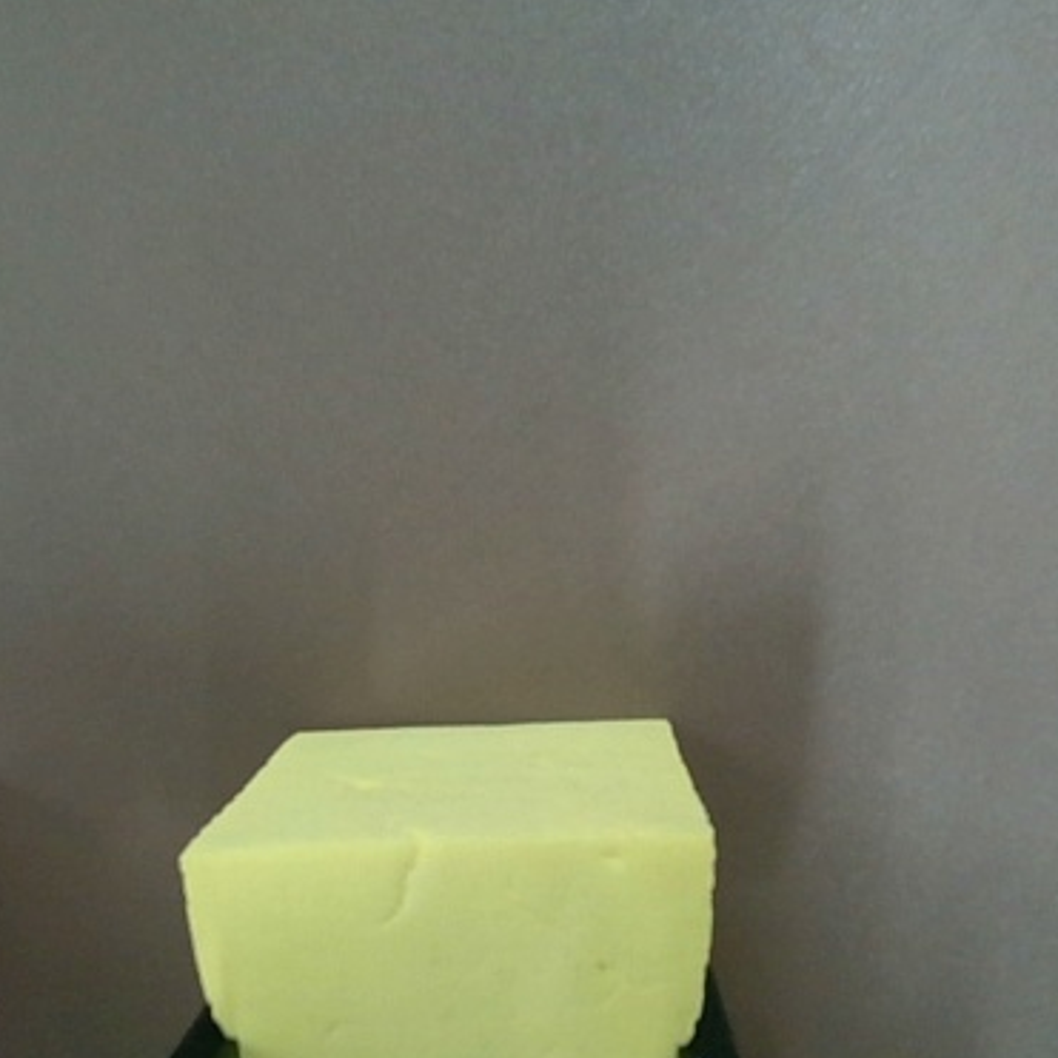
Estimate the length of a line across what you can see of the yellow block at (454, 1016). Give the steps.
Real size ≈ 5.8 cm
Edge pixels: (217, 1020), (696, 1013)
Apparent size = √((696 - 217)² + (1020 - 1013)²) = 479 px
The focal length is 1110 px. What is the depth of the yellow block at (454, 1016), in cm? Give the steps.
Depth = focal length · real size / apparent size = 1110 · 5.8 / 479 = 13.4 cm
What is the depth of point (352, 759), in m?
0.16
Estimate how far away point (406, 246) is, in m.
0.17
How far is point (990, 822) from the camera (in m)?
0.18
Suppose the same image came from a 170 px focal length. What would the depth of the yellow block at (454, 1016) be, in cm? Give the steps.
Depth = focal length · real size / apparent size = 170 · 5.8 / 479 = 2.1 cm
